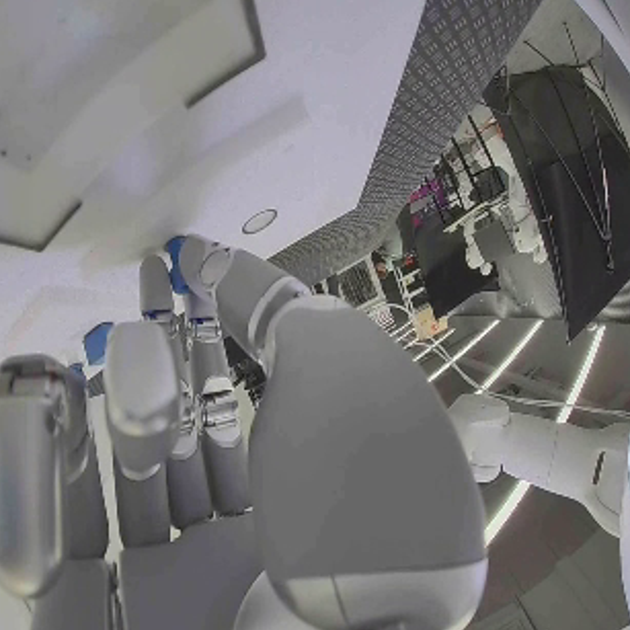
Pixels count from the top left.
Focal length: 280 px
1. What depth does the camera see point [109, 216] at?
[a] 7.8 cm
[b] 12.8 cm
a
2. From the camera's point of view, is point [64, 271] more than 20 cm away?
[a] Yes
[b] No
b
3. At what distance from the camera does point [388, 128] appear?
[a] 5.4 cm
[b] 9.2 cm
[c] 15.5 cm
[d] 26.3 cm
c
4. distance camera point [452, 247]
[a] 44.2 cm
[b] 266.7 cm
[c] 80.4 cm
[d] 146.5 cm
b
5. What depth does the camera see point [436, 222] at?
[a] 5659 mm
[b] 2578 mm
b
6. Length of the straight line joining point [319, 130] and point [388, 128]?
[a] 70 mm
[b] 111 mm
a
